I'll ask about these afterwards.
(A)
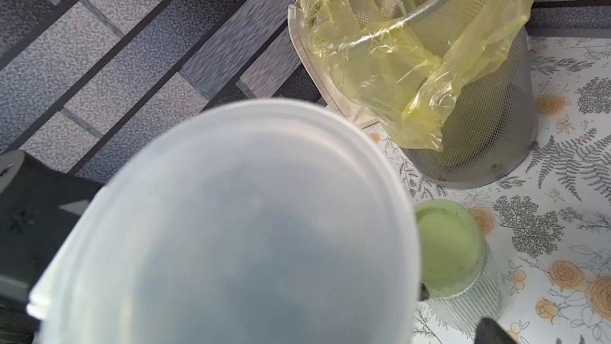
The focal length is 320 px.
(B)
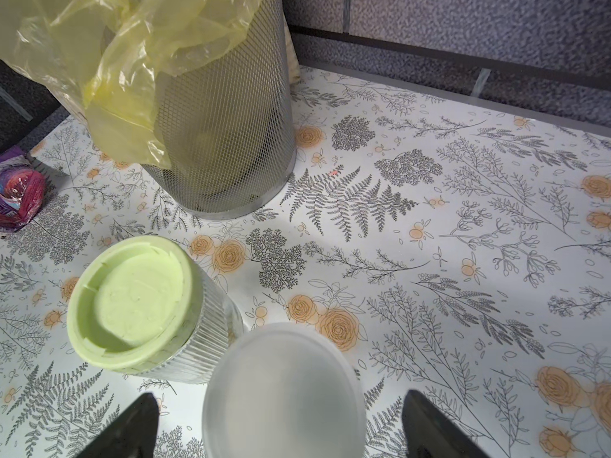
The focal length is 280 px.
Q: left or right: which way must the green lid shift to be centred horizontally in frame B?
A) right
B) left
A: A
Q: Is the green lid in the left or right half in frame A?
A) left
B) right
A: B
